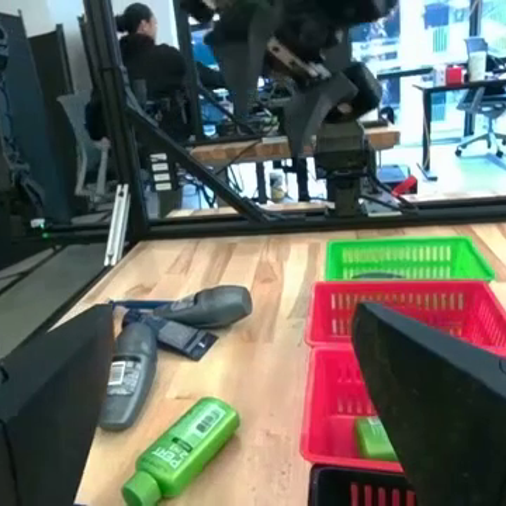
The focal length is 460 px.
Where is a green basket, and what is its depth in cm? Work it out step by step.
Location: (397, 257)
Endpoints: (328, 258), (485, 258)
Size in pixels = 485 - 328 = 157 px
True size ~ 16.3 cm
Distance from the camera = focal length * true size / size in pixels = 460 * 16.3 / 157 = 47.8 cm
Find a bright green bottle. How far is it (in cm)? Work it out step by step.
Location: (172, 461)
Endpoints: (160, 436), (197, 473)
Size in pixels = sqrt((197 - 160)**2 + (473 - 436)**2) = 52 px
True size ~ 3.5 cm
Distance from the camera = focal length * true size / size in pixels = 460 * 3.5 / 52 = 31.0 cm
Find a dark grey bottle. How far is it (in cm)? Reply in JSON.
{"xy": [132, 373], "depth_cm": 39.8}
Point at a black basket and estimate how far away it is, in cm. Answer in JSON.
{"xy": [350, 479], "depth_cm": 24.1}
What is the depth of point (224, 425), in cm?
33.7
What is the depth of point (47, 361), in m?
0.076
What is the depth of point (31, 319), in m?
2.514
